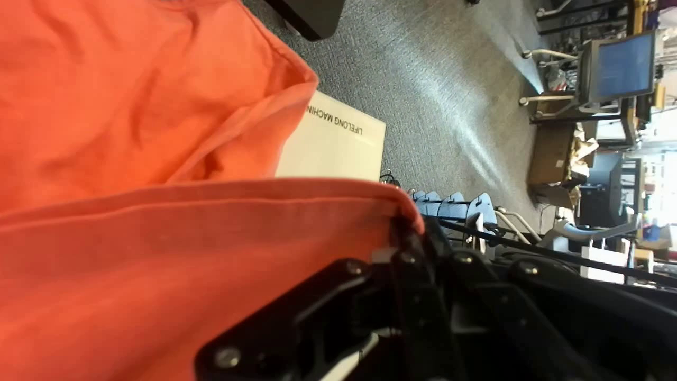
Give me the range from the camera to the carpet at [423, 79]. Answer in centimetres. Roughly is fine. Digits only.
190
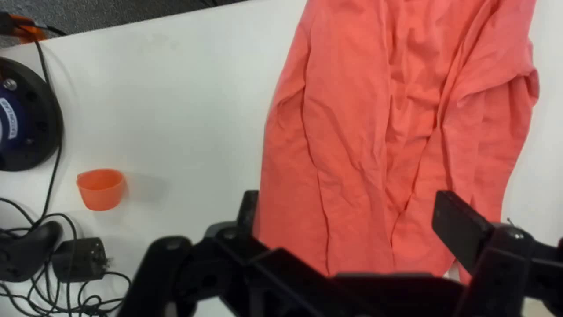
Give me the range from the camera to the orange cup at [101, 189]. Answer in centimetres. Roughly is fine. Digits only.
46
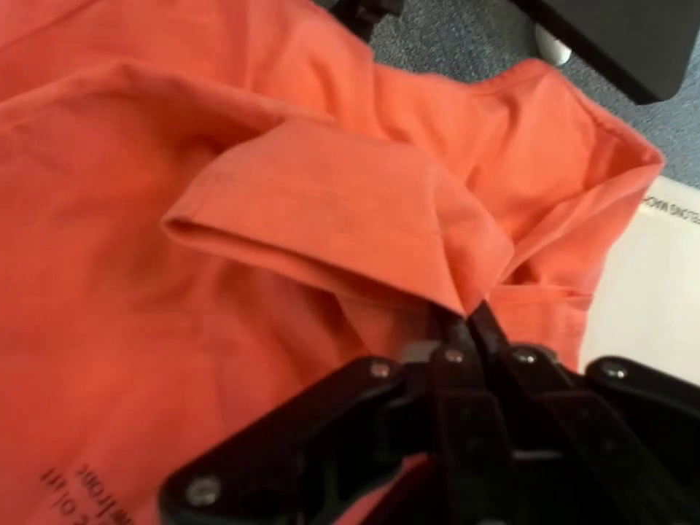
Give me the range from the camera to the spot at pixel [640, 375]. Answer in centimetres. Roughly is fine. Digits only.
12
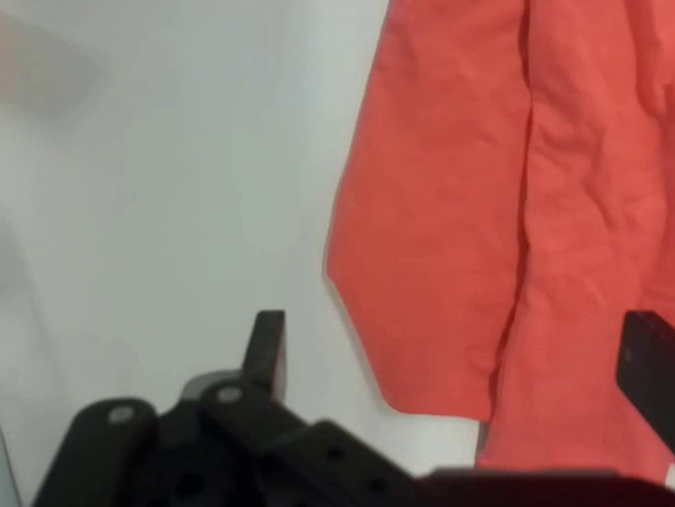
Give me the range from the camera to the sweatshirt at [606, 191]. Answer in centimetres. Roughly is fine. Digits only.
31
